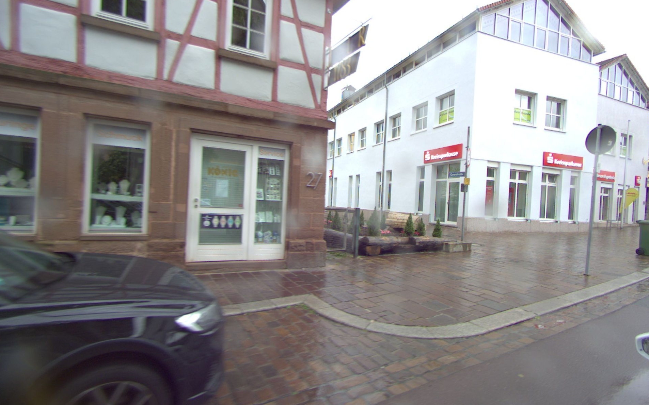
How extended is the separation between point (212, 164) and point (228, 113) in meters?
0.92

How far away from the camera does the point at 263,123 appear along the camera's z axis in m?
6.20

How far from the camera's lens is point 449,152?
54.0ft

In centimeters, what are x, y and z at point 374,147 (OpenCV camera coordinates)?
(353, -378, 2397)

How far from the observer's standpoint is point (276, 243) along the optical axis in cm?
654

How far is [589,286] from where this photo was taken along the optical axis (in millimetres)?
6124

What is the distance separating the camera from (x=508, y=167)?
16.6m

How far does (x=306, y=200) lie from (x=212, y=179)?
5.91ft

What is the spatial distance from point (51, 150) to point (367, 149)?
21.5 metres

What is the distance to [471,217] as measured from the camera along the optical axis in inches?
612

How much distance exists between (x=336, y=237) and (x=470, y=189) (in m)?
9.29

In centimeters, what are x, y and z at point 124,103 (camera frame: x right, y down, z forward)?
(-309, -148, 522)

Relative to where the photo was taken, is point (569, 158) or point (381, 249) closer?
point (381, 249)

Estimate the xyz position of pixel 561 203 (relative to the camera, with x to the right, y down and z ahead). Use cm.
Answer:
(1252, 4, 1762)

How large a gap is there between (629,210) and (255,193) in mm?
30650

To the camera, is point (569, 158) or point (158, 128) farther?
point (569, 158)

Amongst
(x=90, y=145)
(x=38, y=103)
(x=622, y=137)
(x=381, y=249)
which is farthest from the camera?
(x=622, y=137)

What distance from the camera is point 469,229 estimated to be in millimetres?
15345

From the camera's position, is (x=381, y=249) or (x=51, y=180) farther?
(x=381, y=249)

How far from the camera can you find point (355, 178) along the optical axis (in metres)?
27.1

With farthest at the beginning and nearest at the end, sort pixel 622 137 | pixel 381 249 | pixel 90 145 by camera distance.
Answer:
1. pixel 622 137
2. pixel 381 249
3. pixel 90 145

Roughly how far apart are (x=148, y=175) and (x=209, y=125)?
127 cm

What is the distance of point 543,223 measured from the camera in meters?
17.2
